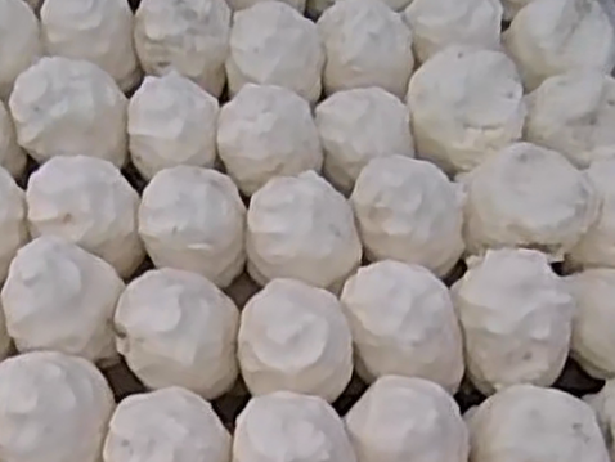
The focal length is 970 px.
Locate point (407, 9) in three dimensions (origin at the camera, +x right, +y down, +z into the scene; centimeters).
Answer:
(8.5, -18.9, 82.7)

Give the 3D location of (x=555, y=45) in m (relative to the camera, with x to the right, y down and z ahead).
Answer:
(0.199, -0.151, 0.799)

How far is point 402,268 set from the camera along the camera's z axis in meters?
0.692

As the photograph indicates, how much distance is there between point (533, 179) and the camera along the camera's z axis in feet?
2.440

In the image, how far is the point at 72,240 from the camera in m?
0.684

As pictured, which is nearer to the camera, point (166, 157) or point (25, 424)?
point (25, 424)

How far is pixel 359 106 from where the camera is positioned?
0.754 metres

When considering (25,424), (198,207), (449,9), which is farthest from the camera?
(449,9)

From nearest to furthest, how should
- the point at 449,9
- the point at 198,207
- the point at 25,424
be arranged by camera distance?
the point at 25,424
the point at 198,207
the point at 449,9

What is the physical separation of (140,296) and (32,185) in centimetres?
12.0

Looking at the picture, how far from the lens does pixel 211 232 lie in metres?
0.695

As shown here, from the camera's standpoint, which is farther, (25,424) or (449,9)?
(449,9)

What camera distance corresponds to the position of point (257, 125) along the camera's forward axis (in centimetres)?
72.1

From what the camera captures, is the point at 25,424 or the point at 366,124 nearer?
the point at 25,424

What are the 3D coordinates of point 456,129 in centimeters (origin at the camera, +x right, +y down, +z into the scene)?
(11.4, -8.0, 76.4)

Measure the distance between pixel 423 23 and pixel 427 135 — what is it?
10.1cm

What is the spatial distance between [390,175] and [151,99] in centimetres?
18.7

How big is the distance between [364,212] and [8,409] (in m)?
0.290

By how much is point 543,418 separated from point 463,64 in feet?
0.875

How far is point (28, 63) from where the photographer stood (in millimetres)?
741

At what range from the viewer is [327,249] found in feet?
2.307

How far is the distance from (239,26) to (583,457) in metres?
0.391

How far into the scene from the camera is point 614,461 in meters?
0.687
